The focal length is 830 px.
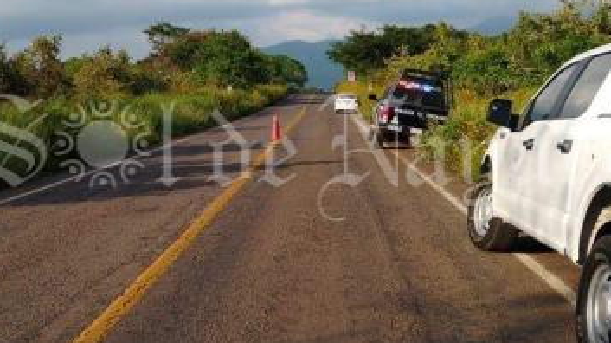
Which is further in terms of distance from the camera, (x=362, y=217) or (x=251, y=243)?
(x=362, y=217)

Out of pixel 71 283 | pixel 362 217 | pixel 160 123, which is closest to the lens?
pixel 71 283

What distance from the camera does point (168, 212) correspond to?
35.6 feet

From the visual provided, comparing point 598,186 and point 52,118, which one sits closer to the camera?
point 598,186

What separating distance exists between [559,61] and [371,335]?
22232mm

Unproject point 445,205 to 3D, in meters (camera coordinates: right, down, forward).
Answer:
(1.96, 0.48, 11.93)

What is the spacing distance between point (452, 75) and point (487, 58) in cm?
354

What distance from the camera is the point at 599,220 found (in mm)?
5335

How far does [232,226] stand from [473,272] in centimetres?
323

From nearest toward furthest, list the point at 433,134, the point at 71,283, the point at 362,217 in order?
the point at 71,283 < the point at 362,217 < the point at 433,134

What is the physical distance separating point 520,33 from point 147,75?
21545 mm

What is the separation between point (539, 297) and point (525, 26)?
26.5 m

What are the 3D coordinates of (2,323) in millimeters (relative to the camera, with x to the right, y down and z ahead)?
(-2171, 1090, 5785)

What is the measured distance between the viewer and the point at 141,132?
2526 cm

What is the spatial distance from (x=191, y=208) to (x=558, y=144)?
233 inches

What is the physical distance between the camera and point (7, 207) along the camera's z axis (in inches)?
460

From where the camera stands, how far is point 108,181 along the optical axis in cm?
1479

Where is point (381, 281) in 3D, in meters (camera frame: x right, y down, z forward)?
(0.65, 0.95, 7.24)

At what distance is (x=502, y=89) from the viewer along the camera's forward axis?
3033 centimetres

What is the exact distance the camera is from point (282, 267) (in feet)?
25.3

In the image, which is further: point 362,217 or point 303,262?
point 362,217

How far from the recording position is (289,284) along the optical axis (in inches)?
277

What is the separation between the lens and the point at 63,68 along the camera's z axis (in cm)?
3376
